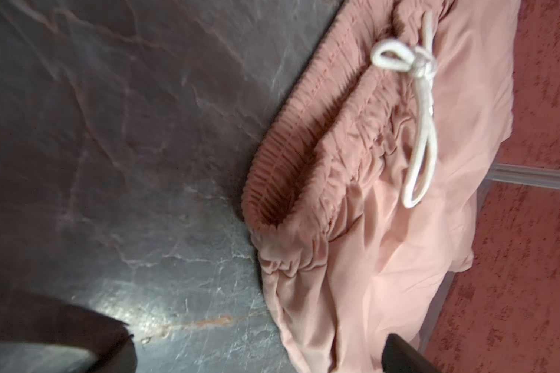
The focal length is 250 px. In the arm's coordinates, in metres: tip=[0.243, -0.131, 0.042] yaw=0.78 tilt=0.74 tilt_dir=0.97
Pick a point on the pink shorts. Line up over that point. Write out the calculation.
Pink shorts: at (369, 236)
Where the gripper would land: (207, 302)
Offset right in the image ≈ 0.082 m
Offset up in the image ≈ 0.019 m
Image right, in the arm's axes = (cos(yaw), sin(yaw)) = (cos(0.78), sin(0.78)) = (0.711, 0.703)
Image up, in the arm's axes = (-sin(yaw), cos(yaw)) = (-0.703, 0.711)
Move = offset right × image right + offset up × image up = 0.082 × (0.711, 0.703) + 0.019 × (-0.703, 0.711) = (0.045, 0.071) m
Target = tip + move = (0.243, -0.131) + (0.045, 0.071) = (0.288, -0.060) m
Length of the move = √(0.045² + 0.071²) = 0.084 m
Already lined up (within 0.02 m)? 0.084 ≥ 0.02, so no
